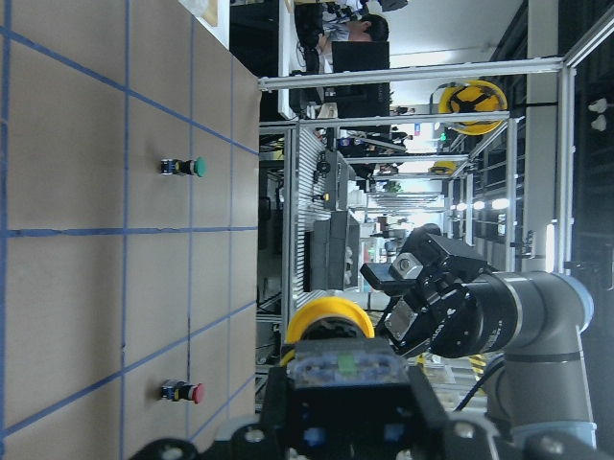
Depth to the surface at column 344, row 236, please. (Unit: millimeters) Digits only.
2213
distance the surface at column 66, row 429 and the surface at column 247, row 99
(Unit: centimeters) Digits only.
100.3
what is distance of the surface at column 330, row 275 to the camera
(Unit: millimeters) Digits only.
2207
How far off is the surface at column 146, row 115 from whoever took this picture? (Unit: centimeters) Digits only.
81.1
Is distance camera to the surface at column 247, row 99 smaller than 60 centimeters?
Nope.
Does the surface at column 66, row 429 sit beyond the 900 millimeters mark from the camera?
Nope.
